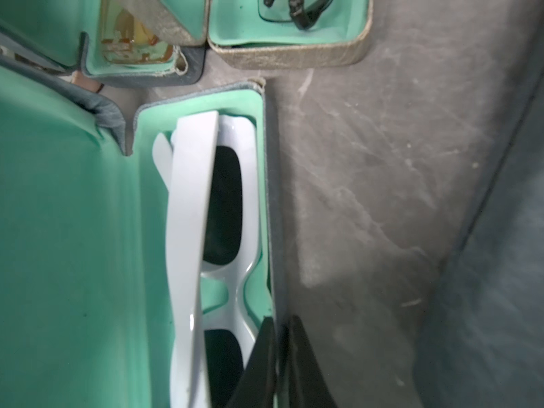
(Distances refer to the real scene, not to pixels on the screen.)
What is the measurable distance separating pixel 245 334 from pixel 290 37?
10.9 centimetres

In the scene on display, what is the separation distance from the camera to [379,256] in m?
0.090

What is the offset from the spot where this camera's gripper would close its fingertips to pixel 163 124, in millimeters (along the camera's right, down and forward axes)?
(-50, -83, 9)

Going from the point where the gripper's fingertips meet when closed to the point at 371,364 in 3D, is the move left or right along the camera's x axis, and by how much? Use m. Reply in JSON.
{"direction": "right", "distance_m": 0.038}

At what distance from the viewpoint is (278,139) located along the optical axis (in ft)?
0.332

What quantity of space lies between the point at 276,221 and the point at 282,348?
4.4cm

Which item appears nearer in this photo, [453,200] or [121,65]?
[453,200]

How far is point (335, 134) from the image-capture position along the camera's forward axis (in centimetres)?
9.5

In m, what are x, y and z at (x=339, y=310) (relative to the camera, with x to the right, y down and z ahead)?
(0.028, 0.040, 0.094)

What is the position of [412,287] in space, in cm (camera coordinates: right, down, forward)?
(5.3, 2.9, 8.6)

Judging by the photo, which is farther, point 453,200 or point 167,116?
point 167,116

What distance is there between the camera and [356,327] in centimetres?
9.2

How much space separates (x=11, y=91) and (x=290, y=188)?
4.20 inches

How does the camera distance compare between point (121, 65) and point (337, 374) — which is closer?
point (337, 374)

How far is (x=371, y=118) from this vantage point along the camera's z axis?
9.1cm

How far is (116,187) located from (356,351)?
126 mm

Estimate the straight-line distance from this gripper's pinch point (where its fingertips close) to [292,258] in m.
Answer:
0.029

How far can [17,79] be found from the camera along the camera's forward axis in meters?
0.082

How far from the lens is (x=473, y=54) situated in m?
0.081

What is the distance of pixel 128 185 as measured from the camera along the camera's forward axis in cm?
11.1

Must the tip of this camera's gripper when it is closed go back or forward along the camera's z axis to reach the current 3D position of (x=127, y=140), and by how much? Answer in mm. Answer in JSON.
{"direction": "forward", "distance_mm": 22}

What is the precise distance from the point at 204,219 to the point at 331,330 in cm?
6.6

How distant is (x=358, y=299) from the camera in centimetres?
9.2

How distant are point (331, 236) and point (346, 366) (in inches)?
1.91

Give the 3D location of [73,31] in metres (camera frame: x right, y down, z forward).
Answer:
(-0.100, -0.081, 0.113)
